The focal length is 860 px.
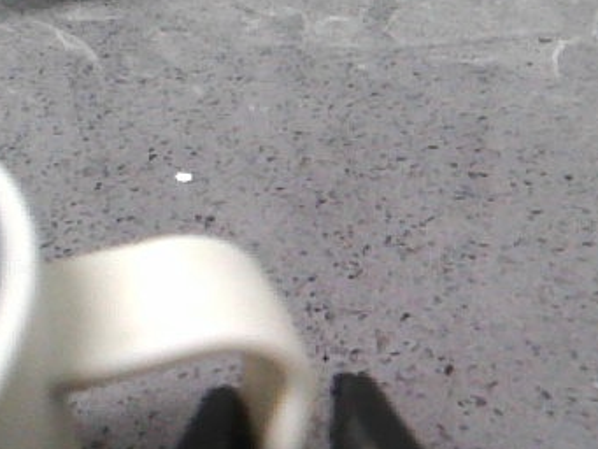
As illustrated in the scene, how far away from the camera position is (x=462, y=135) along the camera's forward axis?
27.1cm

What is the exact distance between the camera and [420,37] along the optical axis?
1.070 feet

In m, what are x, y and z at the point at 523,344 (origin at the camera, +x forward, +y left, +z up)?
(0.199, -0.051, -0.027)

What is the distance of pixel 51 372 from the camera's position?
7.9 cm

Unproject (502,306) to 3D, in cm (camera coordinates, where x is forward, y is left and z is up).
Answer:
(20.9, -4.9, -2.0)

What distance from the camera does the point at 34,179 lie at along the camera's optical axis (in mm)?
254

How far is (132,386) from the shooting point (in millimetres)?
191

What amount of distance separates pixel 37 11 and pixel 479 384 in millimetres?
249

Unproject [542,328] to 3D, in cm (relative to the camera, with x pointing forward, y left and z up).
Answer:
(20.3, -5.7, -2.4)

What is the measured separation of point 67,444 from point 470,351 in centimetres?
12.3

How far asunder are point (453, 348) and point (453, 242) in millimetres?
39

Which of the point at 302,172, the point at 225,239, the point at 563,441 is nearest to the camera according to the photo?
the point at 563,441

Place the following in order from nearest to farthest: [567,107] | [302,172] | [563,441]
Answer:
[563,441] → [302,172] → [567,107]

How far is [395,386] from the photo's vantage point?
0.189 m

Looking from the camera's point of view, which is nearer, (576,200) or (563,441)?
(563,441)

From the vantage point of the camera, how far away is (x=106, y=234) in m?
0.233

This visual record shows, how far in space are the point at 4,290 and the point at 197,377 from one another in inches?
4.60

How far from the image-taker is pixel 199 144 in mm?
269

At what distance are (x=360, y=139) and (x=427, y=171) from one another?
0.026 meters

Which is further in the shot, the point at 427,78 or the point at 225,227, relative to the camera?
the point at 427,78

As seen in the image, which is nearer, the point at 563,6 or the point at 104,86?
the point at 104,86

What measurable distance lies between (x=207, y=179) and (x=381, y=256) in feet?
0.198

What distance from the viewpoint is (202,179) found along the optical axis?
253 millimetres
